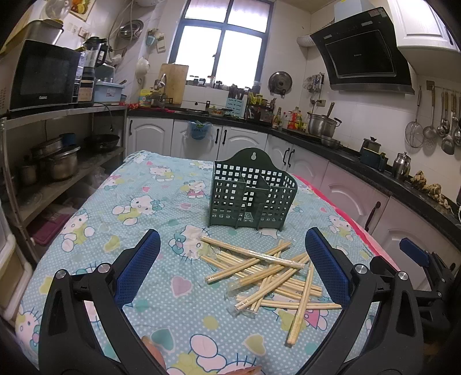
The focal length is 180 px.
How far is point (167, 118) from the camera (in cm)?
129.9
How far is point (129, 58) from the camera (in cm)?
119.0
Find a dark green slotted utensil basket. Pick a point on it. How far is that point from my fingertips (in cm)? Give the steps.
Where the fingertips would meet: at (229, 230), depth ~ 13.1 cm
Dark green slotted utensil basket: at (253, 194), depth ~ 35.9 cm
Ahead = object depth - fingertip depth = 35.9 - 13.1 = 22.8 cm
Right of the fingertips ~ 4.8 cm
Down from the fingertips ~ -1.3 cm
Total distance = sqrt(ahead**2 + right**2 + down**2) = sqrt(22.8**2 + 4.8**2 + (-1.3)**2) = 23.3 cm
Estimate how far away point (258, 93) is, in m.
1.846
